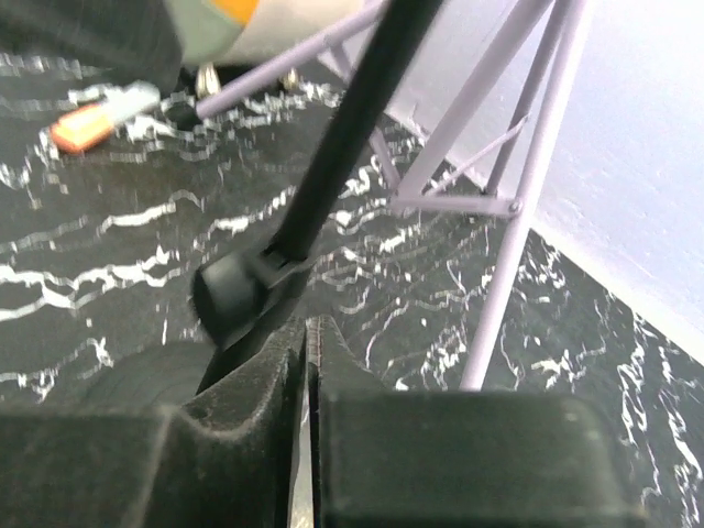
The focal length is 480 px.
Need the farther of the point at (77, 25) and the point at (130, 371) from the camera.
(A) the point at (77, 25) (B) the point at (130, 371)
B
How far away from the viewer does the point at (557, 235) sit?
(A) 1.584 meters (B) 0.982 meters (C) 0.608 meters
C
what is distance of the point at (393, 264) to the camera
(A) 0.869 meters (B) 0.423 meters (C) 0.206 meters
B
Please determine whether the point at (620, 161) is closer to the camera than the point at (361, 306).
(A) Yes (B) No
B
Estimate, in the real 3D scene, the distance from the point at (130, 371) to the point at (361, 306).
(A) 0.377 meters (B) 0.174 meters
B
